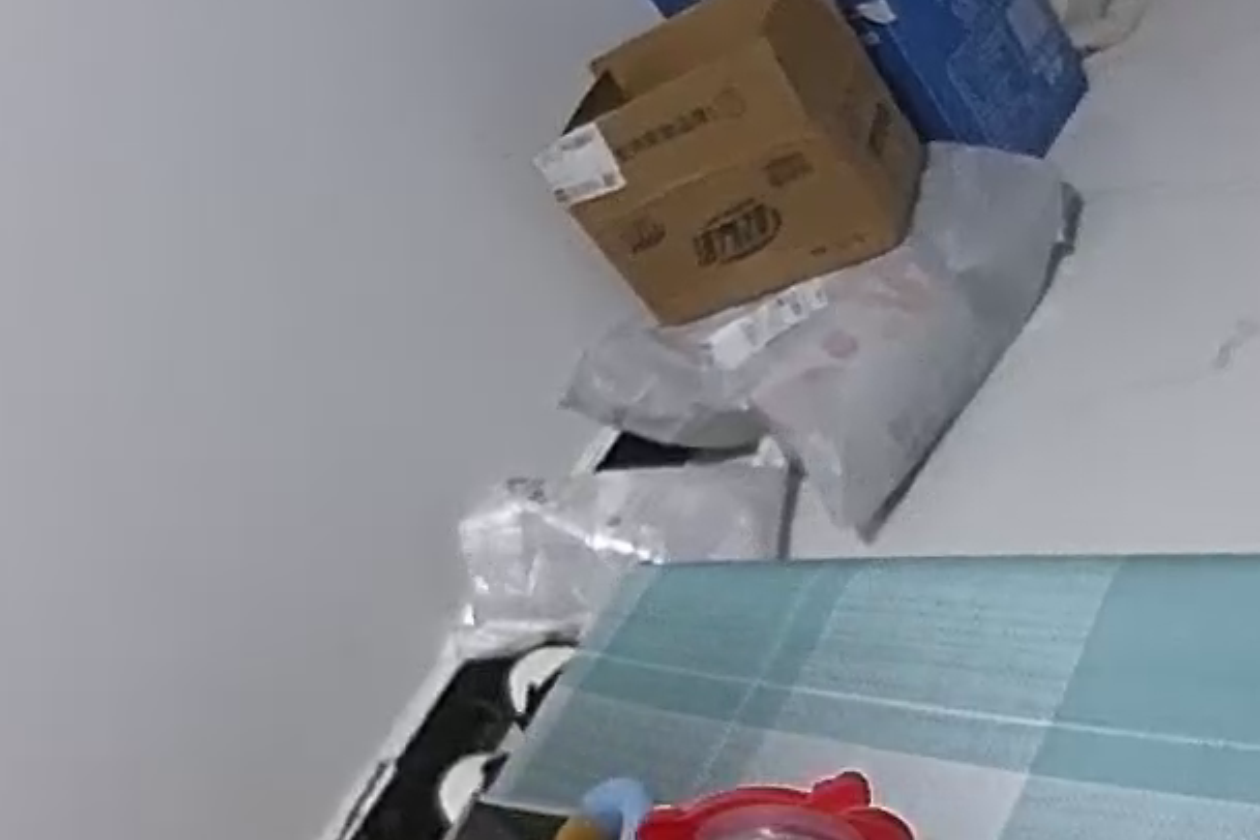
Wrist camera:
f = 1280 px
Q1. Based on this photo, what's the distance between the box @ (731, 158) and the white plastic bag @ (547, 549)?
a: 36.2 cm b: 75.8 cm c: 8.3 cm d: 17.3 cm
A1. a

Q2. Give your best guess for how wide the box @ (731, 158) is.
a: 29.4 cm b: 19.8 cm
A2. a

